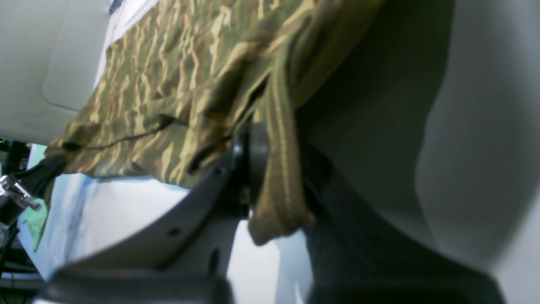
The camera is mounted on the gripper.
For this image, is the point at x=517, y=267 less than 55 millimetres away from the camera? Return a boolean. false
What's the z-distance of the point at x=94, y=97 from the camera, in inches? 24.4 inches
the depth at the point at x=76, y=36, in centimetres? 63.4 centimetres
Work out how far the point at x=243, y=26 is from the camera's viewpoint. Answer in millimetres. 279 millimetres
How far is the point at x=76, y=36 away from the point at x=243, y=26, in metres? 0.641 metres
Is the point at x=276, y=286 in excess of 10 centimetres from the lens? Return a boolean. true
